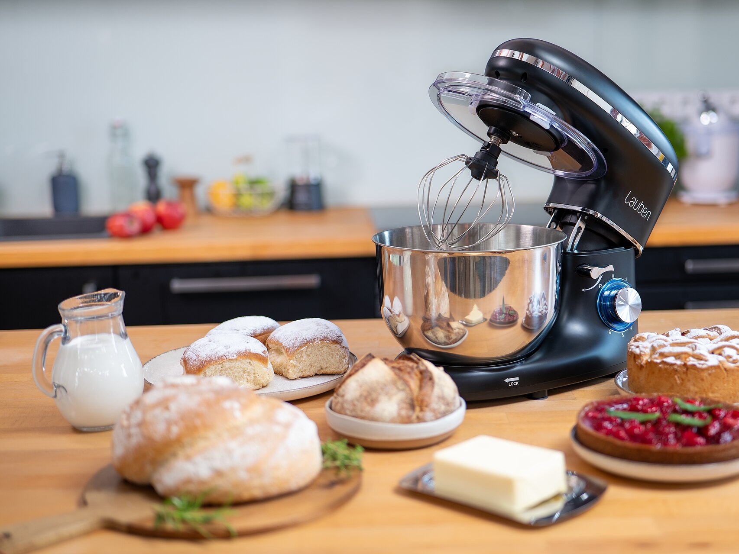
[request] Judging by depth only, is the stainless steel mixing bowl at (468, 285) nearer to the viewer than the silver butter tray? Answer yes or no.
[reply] no
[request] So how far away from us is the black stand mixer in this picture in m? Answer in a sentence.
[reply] From the lens, the black stand mixer is about 1.37 metres away.
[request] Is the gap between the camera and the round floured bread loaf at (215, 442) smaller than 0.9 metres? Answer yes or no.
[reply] no
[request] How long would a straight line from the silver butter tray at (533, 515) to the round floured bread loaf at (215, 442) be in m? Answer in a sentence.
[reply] The distance from the silver butter tray at (533, 515) to the round floured bread loaf at (215, 442) is 0.31 metres.
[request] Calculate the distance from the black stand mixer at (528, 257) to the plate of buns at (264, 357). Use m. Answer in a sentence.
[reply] Measured point to point, the black stand mixer at (528, 257) and the plate of buns at (264, 357) are 0.33 metres apart.
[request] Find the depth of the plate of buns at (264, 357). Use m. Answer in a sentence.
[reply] Measured from the camera, the plate of buns at (264, 357) is 1.42 metres away.
